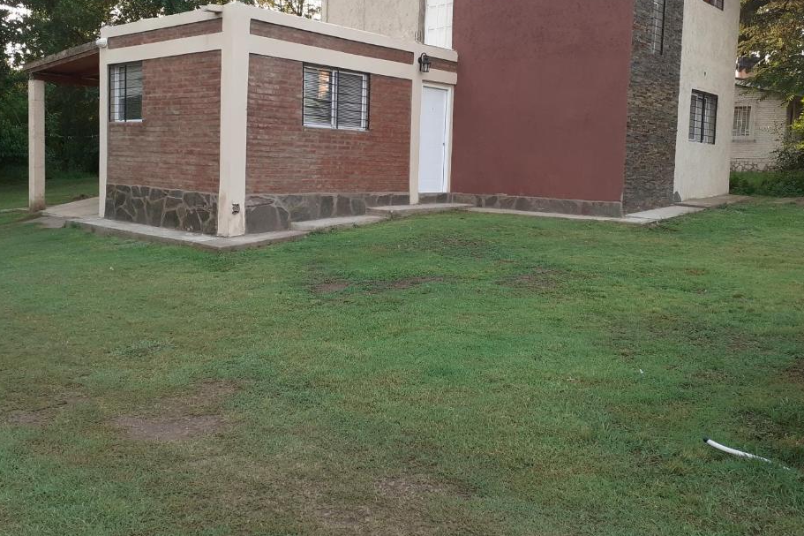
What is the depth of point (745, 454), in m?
3.18
